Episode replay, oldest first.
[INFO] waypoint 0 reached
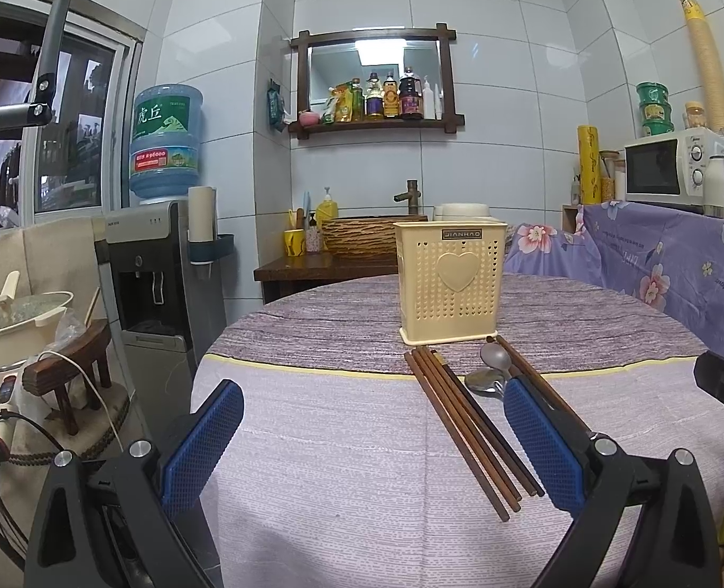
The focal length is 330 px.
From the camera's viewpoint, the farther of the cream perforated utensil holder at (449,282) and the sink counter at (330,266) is the sink counter.
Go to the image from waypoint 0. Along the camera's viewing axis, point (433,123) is 1.214 metres out.
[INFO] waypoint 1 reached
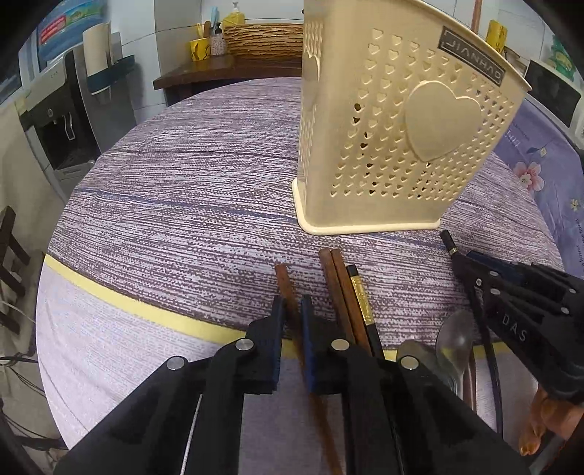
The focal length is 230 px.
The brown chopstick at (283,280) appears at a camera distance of 0.136 metres.
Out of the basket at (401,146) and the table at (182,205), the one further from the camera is the table.
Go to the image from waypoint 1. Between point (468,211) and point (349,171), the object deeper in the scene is point (468,211).
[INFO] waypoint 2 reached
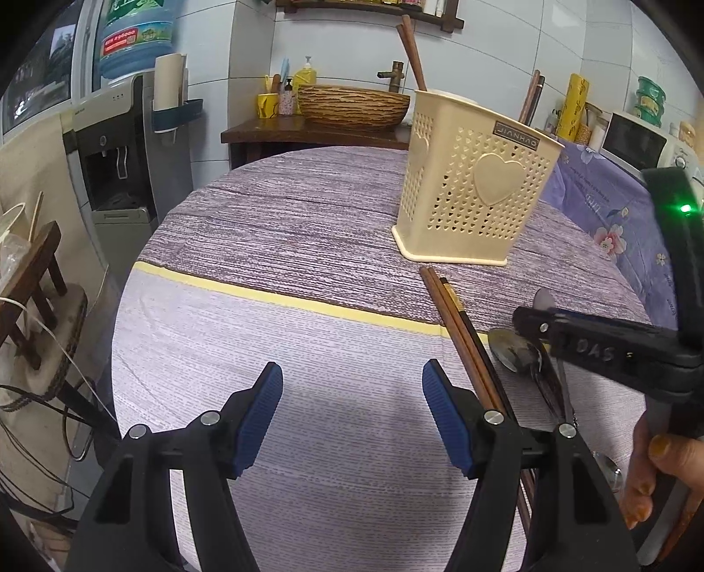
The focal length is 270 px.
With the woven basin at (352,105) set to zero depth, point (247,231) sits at -0.380 metres.
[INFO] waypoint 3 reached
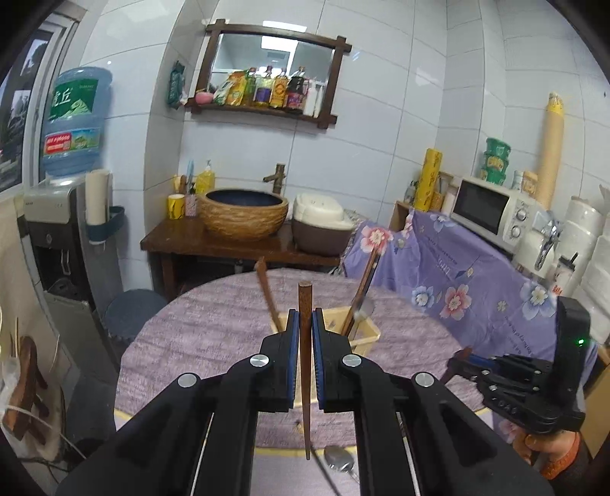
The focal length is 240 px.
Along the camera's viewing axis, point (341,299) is 0.640 metres out.
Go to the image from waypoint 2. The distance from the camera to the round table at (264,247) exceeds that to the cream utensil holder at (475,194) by 0.037 metres.
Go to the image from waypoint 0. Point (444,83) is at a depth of 1.194 metres.
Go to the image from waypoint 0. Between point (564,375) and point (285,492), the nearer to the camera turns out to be point (285,492).
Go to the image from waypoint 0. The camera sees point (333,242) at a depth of 1.087 metres.
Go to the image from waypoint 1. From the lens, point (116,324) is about 0.109 metres away.
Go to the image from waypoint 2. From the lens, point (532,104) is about 0.196 metres away.
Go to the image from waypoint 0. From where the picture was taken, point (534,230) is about 0.937 metres away.
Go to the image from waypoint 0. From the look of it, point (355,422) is 0.266 metres from the camera.
